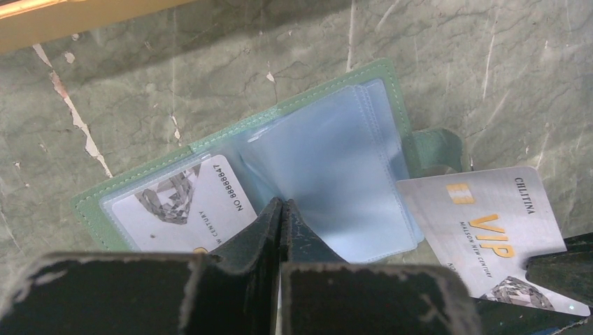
To line the gripper up with the thin credit card at x=184, y=212, it needs to move 48 mm left.
